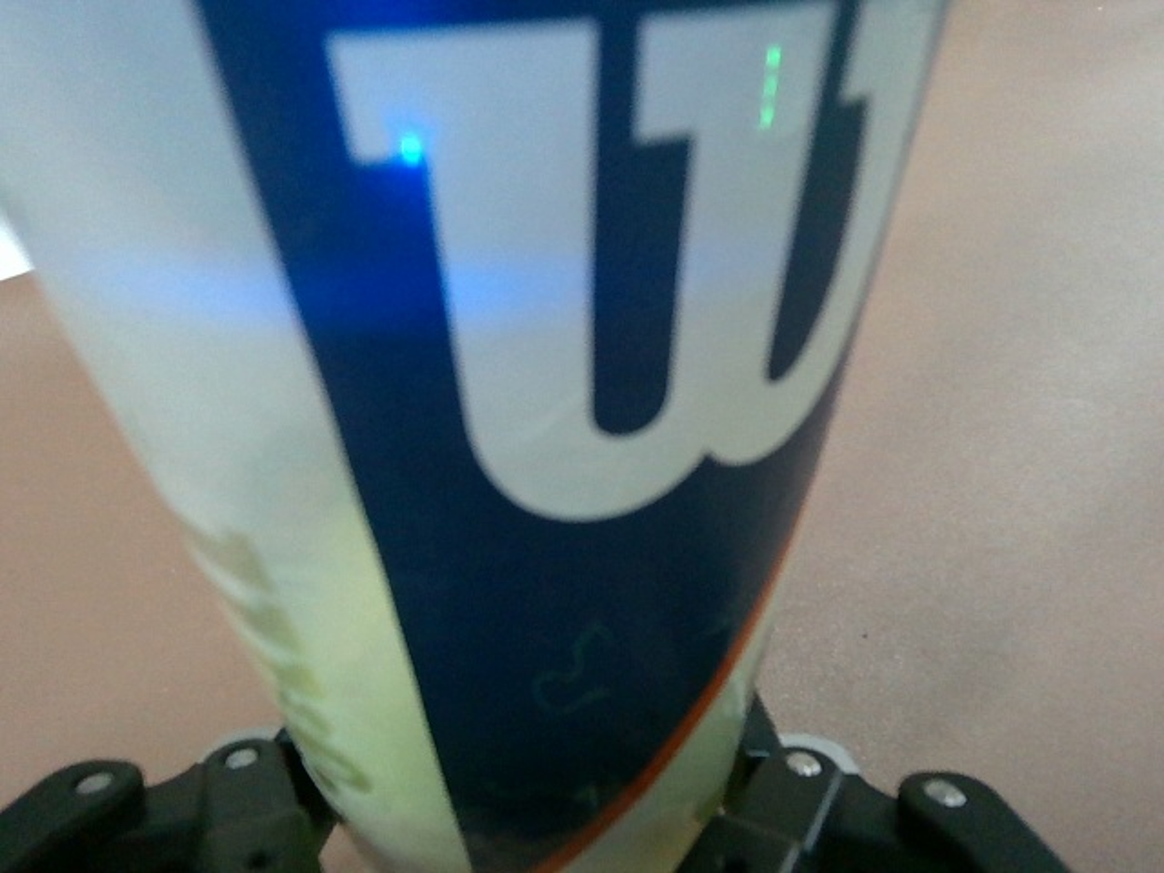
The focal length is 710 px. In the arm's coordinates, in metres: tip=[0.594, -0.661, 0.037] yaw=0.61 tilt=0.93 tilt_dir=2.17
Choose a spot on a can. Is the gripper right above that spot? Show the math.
Can: at (584, 362)
Spot straight below the gripper: (551, 786)
Error right in the picture ≈ 0.011 m
Error up in the picture ≈ -0.031 m (measured parallel to the ground, though from here the point appears above the landing spot)
Picture right, in the arm's axes = (cos(yaw), sin(yaw)) = (cos(0.61), sin(0.61)) = (0.820, 0.573)
Picture up, in the arm's axes = (-sin(yaw), cos(yaw)) = (-0.573, 0.820)
Move = error right × picture right + error up × picture up = 0.011 × (0.820, 0.573) + (-0.031) × (-0.573, 0.820) = (0.027, -0.019) m
New position = tip + move = (0.594, -0.661) + (0.027, -0.019) = (0.621, -0.680) m
Length of the move = √(0.027² + (-0.019)²) = 0.033 m
Lined up (within 0.02 m)? 0.033 ≥ 0.02, so no
